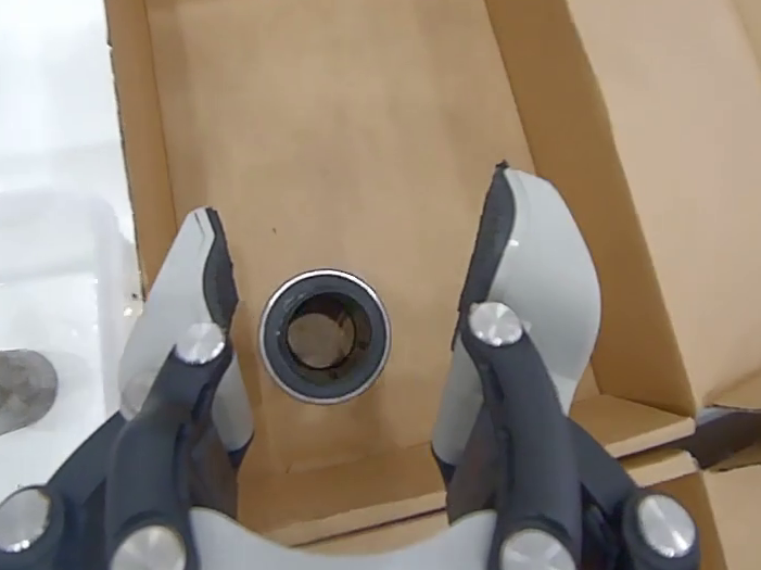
Input: Does the cylindrical bearing at (324, 328) measure wider than 0.03m across?
A. Yes
B. No
Output: A
Input: Distance of the cylindrical bearing at (324, 328) from the lens?
A. 0.241m
B. 0.124m
Output: A
